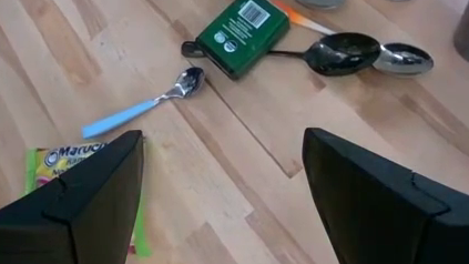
The correct sideways move for the gripper to line up with the green box seen at 248,28 is to the right.
The gripper is, relative to the green packet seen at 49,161 in this image, on the right.
Vertical direction in the photo, the green box seen at 248,28 to the green packet: down.
